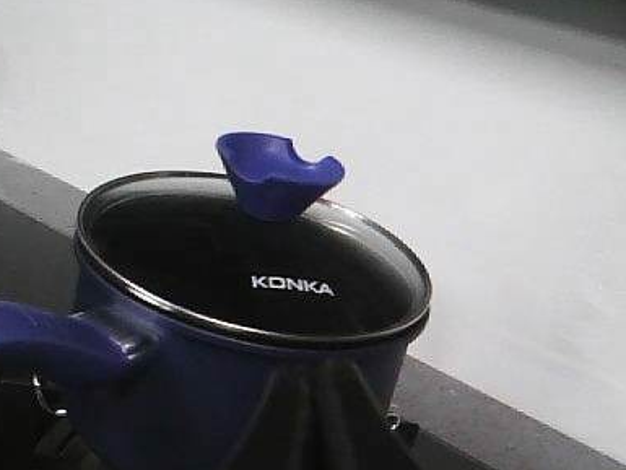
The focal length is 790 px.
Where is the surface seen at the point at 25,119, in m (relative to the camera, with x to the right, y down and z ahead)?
(-0.303, -0.122, 0.843)

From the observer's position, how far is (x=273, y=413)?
0.096 meters

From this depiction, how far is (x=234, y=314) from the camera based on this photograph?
1.020ft

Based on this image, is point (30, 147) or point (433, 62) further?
point (30, 147)

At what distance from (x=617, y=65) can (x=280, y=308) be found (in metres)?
0.323

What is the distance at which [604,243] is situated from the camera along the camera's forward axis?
54.5cm

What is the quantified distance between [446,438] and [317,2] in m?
0.344

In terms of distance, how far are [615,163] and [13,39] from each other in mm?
613

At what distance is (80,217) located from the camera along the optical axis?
35.6cm

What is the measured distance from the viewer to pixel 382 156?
2.042 ft

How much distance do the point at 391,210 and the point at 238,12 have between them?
0.708 feet

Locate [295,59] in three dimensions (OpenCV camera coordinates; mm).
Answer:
(-15, -145, 651)

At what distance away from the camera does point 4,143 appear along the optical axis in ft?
2.847

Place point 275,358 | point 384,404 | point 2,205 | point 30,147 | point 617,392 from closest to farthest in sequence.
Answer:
1. point 275,358
2. point 384,404
3. point 617,392
4. point 2,205
5. point 30,147

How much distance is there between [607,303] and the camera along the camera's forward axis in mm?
552

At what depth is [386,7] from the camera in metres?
0.599

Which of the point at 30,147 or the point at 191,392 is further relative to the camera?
the point at 30,147

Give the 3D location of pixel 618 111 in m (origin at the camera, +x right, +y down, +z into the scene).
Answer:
(0.202, -0.082, 0.525)

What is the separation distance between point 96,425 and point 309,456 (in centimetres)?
27.1

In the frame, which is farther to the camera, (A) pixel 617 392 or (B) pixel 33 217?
(B) pixel 33 217

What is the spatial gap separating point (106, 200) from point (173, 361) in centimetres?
10.4

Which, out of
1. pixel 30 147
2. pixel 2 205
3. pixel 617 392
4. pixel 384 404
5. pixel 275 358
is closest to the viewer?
pixel 275 358

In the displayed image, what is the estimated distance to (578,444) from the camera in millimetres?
561
